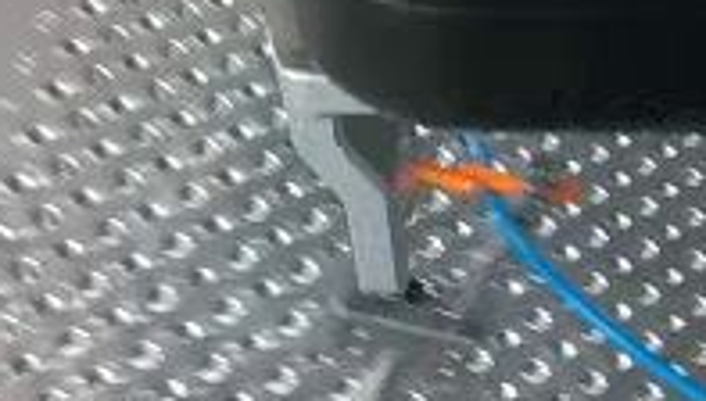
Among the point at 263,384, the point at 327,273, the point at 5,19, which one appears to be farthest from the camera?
the point at 5,19

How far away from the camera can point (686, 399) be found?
0.35m

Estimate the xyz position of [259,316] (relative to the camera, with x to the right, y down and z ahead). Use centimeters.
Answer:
(-2.9, 3.6, 34.8)

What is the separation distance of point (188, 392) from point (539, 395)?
4.28 inches

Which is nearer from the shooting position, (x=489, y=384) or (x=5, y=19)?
(x=489, y=384)

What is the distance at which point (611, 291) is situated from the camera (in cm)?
37.5

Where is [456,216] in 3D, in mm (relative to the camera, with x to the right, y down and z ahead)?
(36, 6, 384)

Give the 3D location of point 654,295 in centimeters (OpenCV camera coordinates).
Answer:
(10.7, 3.4, 38.0)

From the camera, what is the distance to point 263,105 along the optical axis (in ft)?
1.30

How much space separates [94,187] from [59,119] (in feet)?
0.10

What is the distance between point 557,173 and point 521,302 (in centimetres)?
6.1

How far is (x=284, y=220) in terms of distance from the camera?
0.37 m

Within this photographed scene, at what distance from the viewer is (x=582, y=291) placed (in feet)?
1.22

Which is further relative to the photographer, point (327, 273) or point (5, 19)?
point (5, 19)

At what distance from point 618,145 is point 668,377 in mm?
103

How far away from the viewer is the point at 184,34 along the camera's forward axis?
16.15 inches

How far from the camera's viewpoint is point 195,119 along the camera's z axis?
1.280ft

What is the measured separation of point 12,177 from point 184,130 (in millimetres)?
56

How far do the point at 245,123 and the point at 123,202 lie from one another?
0.05 metres

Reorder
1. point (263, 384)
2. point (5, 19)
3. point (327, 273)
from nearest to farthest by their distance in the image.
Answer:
point (263, 384), point (327, 273), point (5, 19)

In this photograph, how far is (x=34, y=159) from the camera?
1.213ft

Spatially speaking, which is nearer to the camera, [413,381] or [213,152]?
[413,381]

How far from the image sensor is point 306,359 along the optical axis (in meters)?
0.34
